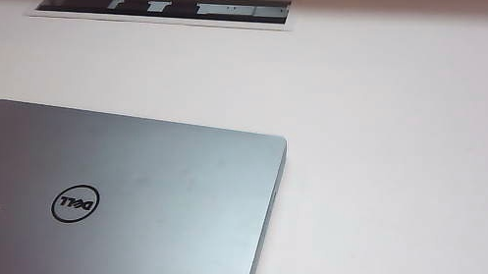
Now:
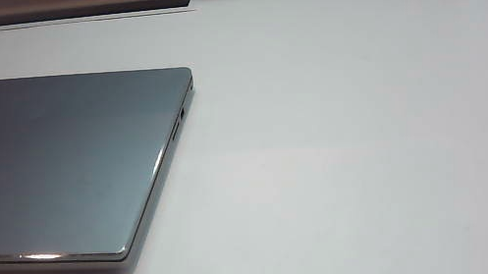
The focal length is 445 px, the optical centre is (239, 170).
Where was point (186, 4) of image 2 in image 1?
[283, 20]
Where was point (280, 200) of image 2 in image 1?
out of view
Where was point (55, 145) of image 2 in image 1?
[153, 223]
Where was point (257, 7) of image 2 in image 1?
[360, 40]
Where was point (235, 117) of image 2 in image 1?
[325, 209]
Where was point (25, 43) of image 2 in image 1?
[119, 47]
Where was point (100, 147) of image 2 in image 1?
[196, 237]
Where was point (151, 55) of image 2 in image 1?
[244, 94]
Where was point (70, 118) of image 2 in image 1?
[167, 186]
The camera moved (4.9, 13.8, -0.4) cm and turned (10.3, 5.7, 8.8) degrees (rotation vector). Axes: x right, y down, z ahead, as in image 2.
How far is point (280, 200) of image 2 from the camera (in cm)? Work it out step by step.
Match in image 1: out of view, so can't triangulate
Depth ≈ 29.4 cm
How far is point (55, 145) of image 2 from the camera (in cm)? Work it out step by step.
Match in image 1: (153, 223)
Lens distortion: small
With the camera's turn undone = (153, 223) rotated by (-10.3, -5.7, -8.8) degrees = (118, 326)
Parallax in y = 326 - 145 = 181 px
Pixels from centre = 326 - 170 = 156 px
Depth = (focal length × move down - pixels from centre × move ahead) / parallax = (445 × 13.8 - 156 × (-0.4)) / 181 = (6141 - (-62.4)) / 181 = 6203.4 / 181 = 34.3 cm
